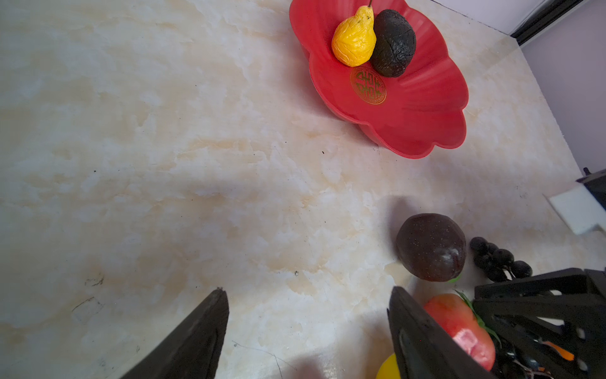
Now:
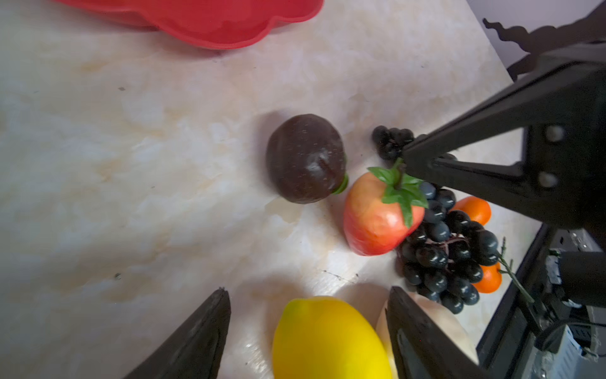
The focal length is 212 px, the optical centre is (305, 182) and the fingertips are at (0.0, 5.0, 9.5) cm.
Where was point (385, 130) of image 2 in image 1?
[485, 243]
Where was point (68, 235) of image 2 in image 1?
[280, 234]
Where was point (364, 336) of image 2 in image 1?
out of view
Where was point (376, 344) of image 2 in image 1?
out of view
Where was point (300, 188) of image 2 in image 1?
[430, 268]
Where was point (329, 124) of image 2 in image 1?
[461, 230]
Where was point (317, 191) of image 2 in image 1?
[442, 275]
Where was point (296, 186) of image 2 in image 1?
[428, 265]
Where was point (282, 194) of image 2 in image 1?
[406, 264]
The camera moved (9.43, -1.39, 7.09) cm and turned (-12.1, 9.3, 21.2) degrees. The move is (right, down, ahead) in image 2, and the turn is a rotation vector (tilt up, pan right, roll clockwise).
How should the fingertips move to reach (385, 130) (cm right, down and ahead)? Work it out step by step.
In image 1: (485, 243)
Lens distortion: small
Corrected for the turn = (485, 243) rotated by (12.1, -9.3, -21.2) degrees = (433, 139)
Disparity in x = 433 − 385 = 48 px
Pixels from centre = 433 − 305 = 128 px
Depth = (focal length × move right − pixels from centre × move ahead) / disparity = (212 × 9.43 − 128 × 7.09) / 48 = (1999.16 − 907.52) / 48 = 1091.64 / 48 = 22.7 cm
Right of the camera ≈ 8.5 cm
Down from the camera ≈ -5.1 cm
From the fingertips = (right, down, depth) − fingertips = (8.5, -5.1, 22.7) − (0.0, 5.0, 9.5) = (8.5, -10.1, 13.2) cm
Between the fingers? no
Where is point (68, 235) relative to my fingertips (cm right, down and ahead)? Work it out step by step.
In image 1: (280, 234)
Lens distortion: small
Corrected for the turn = (280, 234) rotated by (12.1, -9.3, -21.2) degrees = (259, 202)
Disparity in x = 259 − 68 = 191 px
Pixels from centre = 259 − 305 = -46 px
Depth = (focal length × move right − pixels from centre × move ahead) / disparity = (212 × 9.43 − (-46) × 7.09) / 191 = (1999.16 − (-326.14)) / 191 = 2325.3 / 191 = 12.2 cm
Right of the camera ≈ -13.6 cm
Down from the camera ≈ 2.9 cm
From the fingertips = (right, down, depth) − fingertips = (-13.6, 2.9, 12.2) − (0.0, 5.0, 9.5) = (-13.6, -2.1, 2.7) cm
Between the fingers? no
